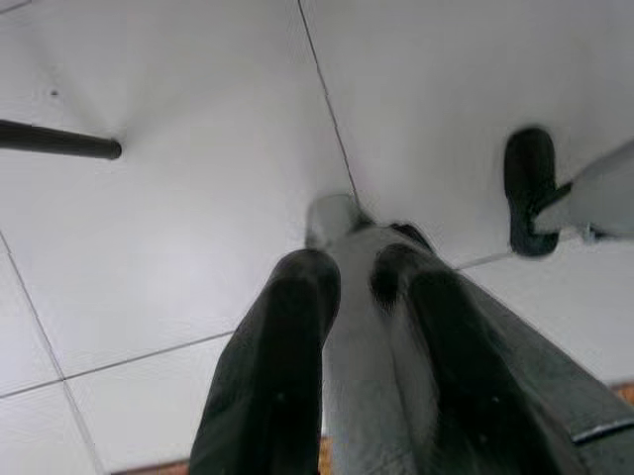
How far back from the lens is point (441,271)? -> 8.1cm
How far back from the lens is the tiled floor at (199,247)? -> 62.7cm
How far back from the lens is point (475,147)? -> 59.7cm
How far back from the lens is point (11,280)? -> 67.4cm
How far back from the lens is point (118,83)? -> 58.9cm
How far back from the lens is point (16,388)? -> 70.4cm
